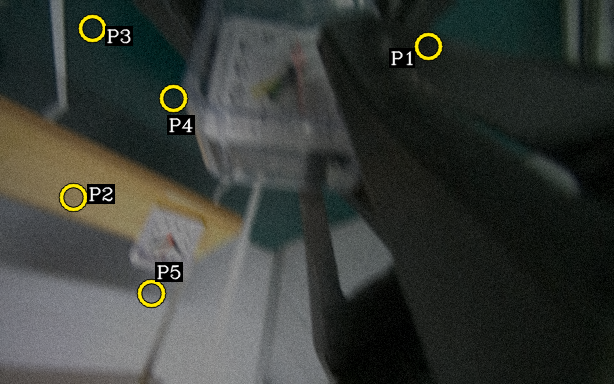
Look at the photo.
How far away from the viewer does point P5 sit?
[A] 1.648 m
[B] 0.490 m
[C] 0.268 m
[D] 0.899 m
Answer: B
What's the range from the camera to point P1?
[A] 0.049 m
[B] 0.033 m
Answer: A
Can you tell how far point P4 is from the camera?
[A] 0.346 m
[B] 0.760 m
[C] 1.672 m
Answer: A
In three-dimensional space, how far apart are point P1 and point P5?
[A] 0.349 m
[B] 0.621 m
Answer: B
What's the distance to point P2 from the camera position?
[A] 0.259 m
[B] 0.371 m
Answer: A
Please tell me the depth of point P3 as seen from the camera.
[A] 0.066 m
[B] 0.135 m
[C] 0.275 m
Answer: C
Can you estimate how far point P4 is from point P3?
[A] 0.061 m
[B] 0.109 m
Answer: B
